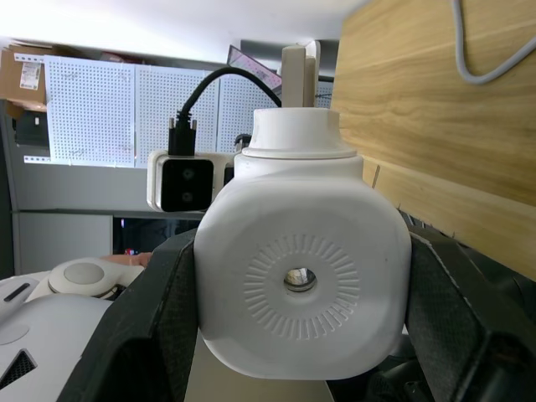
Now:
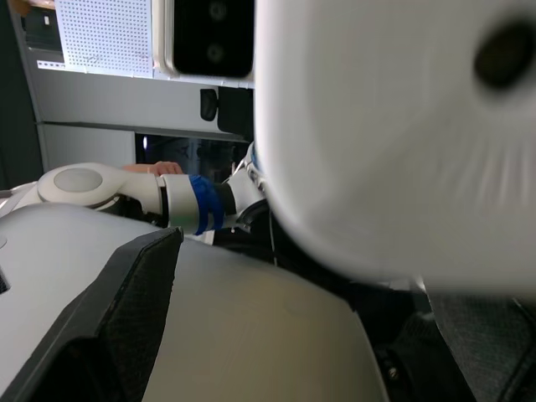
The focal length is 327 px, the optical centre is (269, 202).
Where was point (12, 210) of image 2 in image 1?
[25, 302]
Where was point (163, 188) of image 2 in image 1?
hidden
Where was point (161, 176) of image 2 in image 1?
hidden
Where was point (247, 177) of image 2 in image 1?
hidden
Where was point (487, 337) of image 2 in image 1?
on the gripper
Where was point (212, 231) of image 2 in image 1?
hidden
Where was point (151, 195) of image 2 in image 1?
hidden
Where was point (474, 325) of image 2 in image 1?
on the gripper
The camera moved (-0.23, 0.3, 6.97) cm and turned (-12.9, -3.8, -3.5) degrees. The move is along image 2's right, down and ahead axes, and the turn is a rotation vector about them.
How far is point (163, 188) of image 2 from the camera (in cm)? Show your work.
In image 1: hidden, so can't triangulate
Estimated depth: about 35.2 cm
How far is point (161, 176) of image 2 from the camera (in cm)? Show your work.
In image 1: hidden, so can't triangulate
Estimated depth: about 36.7 cm
